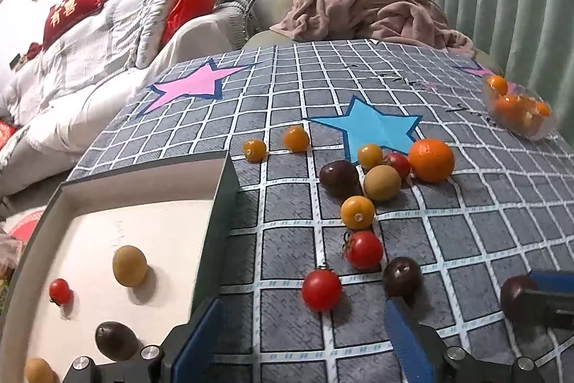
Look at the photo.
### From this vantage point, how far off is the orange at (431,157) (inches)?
It's roughly 7 in from the lens.

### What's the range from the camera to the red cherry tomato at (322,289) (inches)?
Close to 5 in.

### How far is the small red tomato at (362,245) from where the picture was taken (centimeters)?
I'd say 15 cm.

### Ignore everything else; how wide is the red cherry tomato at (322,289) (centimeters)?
Something like 2 cm.

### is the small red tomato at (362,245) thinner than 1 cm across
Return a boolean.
false

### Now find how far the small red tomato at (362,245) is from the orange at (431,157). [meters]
That's roughly 0.10 m.

